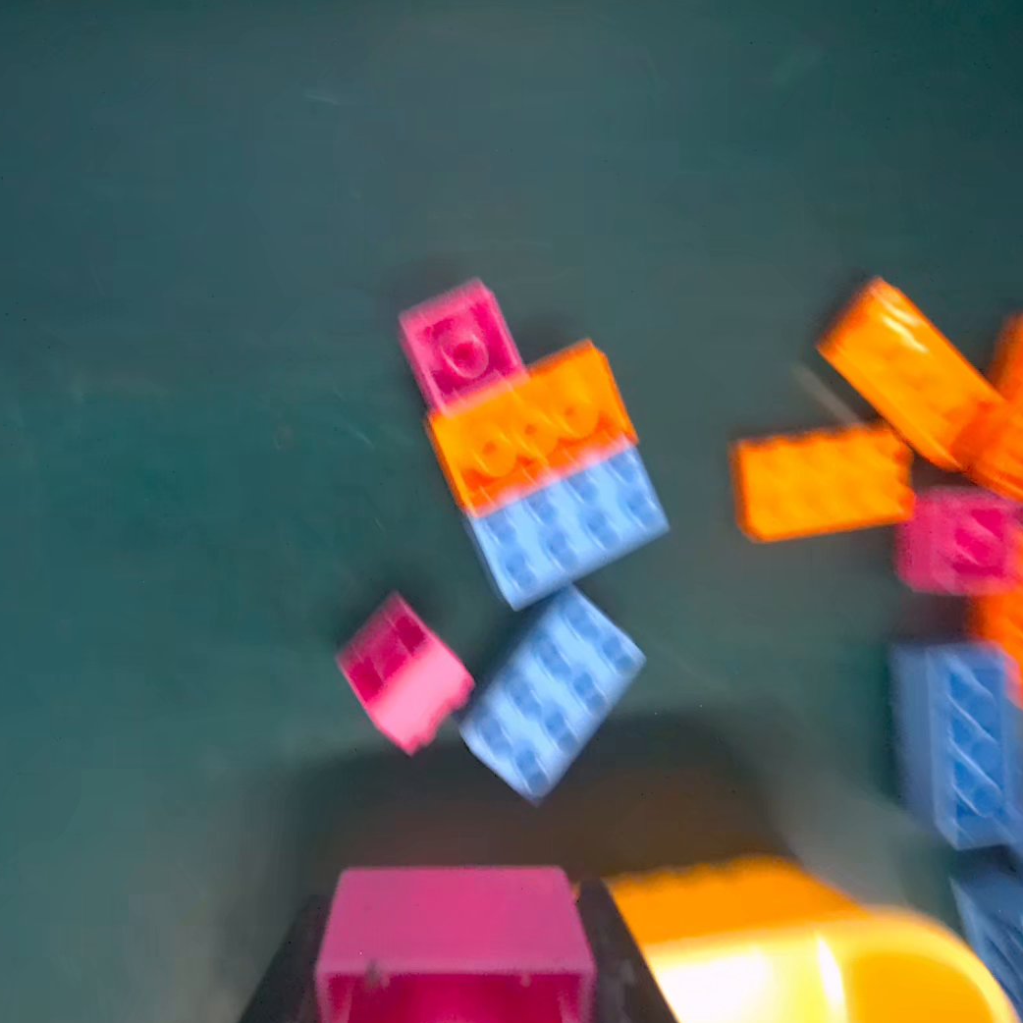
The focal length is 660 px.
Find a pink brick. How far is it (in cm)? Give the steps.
Location: (455, 966)
Edges: (315, 967), (594, 967)
Apparent size = 594 - 315 = 279 px
Physical size ≈ 3.2 cm
Depth = focal length × physical size / apparent size = 660 × 3.2 / 279 = 7.6 cm
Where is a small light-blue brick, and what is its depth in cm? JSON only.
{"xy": [952, 684], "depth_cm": 25.5}
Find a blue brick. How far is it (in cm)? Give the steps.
Location: (527, 726)
Edges: (494, 770), (608, 618)
Apparent size = √((608 - 494)² + (770 - 618)²) = 190 px
Physical size ≈ 6.4 cm
Depth = focal length × physical size / apparent size = 660 × 6.4 / 190 = 22.2 cm
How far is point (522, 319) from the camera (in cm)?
25.1
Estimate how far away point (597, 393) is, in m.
0.23
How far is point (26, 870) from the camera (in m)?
0.23
